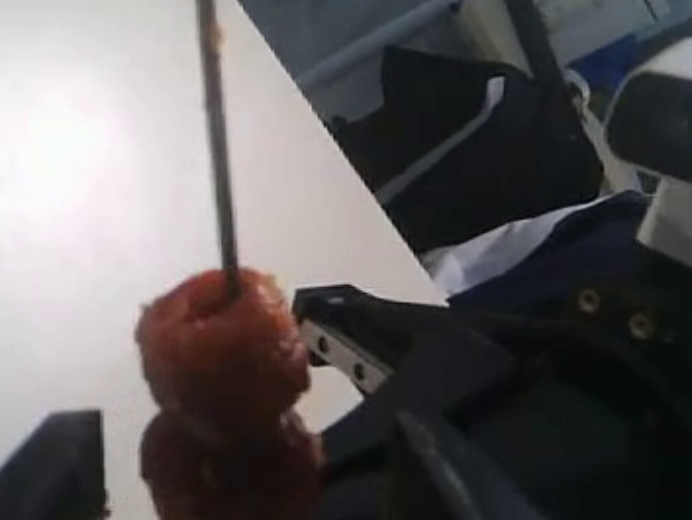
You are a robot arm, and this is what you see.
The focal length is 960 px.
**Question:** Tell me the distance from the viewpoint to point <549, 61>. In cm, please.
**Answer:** 188.4 cm

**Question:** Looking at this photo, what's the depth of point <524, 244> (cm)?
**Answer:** 142.1 cm

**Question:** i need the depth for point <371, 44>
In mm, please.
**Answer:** 2053 mm

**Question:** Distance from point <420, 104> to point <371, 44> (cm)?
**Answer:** 77.8 cm

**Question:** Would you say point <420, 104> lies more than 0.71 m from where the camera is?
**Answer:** yes

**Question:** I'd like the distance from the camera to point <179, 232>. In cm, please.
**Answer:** 55.4 cm

